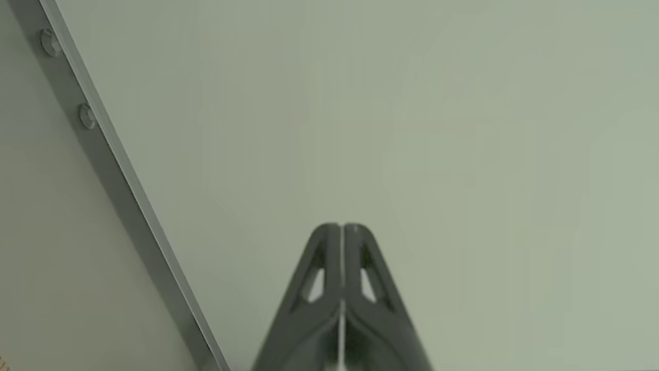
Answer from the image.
Pixel <608, 209> — depth? Give it in cm. Tell me briefly.
=> The z-distance from the camera to pixel <608, 209> is 64.0 cm.
Determine whether pixel <513, 235> is located at a distance greater than 50 cm from the camera.
=> yes
Camera distance of pixel <282, 207>? Give it in cm. Tell me briefly.
=> The camera is separated from pixel <282, 207> by 72.4 cm.
Tell me the distance between the camera and pixel <62, 104>. Give it in cm. Tell me briefly.
=> The camera sees pixel <62, 104> at a depth of 71.0 cm.
In the actual world, pixel <62, 104> is how far from pixel <608, 209>? Give it in cm. Answer in a sentence.
=> Pixel <608, 209> lies at a distance from pixel <62, 104> of about 77.5 cm.
I want the one farther from the camera, pixel <496, 93> or pixel <139, 337>. Answer in a sentence.
=> Comparing pixel <496, 93> with pixel <139, 337>, the object at greater depth is pixel <139, 337>.
Check whether the distance from the camera to pixel <391, 52> exceeds 120 cm.
=> no
